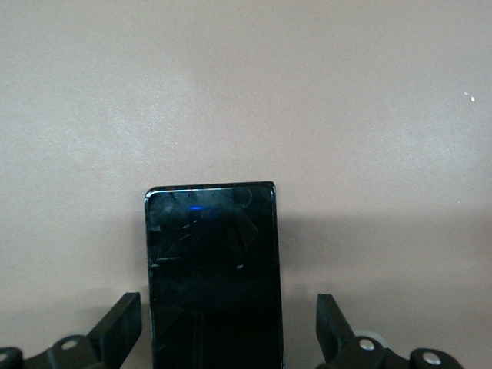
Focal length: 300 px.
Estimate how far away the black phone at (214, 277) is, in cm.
15.0
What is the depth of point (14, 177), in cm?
15.4
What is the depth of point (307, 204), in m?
0.177
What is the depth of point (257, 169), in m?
0.172
